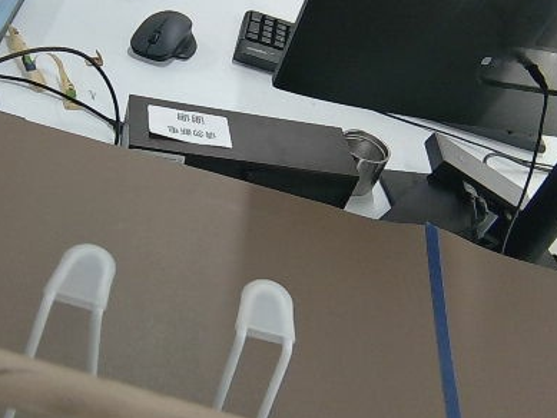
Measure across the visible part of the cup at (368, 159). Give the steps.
Actual size ~ 6.3 cm
Endpoints: (365, 131), (372, 185)
Size in pixels = sqrt((372 - 365)**2 + (185 - 131)**2) = 54 px
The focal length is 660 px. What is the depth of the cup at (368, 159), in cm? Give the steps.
Distance from the camera = focal length * actual size / size in pixels = 660 * 6.3 / 54 = 77.0 cm
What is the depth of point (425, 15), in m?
0.545
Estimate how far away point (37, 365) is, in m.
0.174
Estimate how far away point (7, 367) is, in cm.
17.2
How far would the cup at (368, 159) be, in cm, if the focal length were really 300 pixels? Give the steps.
Distance from the camera = focal length * actual size / size in pixels = 300 * 6.3 / 54 = 35.0 cm
